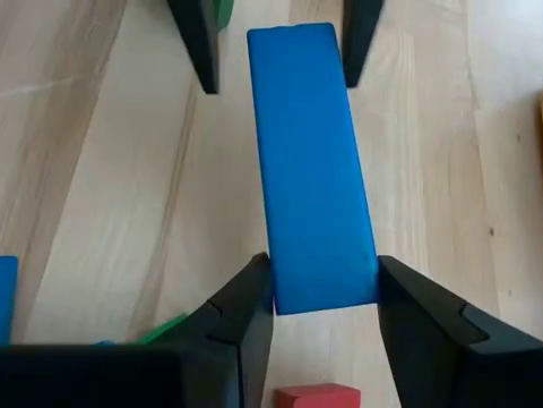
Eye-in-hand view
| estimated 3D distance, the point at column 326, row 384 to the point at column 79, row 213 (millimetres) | 134 |
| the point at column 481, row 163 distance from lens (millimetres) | 237 |
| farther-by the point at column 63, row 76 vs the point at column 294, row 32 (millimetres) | 66 |
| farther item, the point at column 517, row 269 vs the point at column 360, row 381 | point at column 517, row 269 |
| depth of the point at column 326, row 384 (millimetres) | 164 |
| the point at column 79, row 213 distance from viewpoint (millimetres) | 167 |
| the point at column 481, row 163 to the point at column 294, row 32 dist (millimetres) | 179 |
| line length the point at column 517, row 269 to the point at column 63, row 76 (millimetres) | 274 |
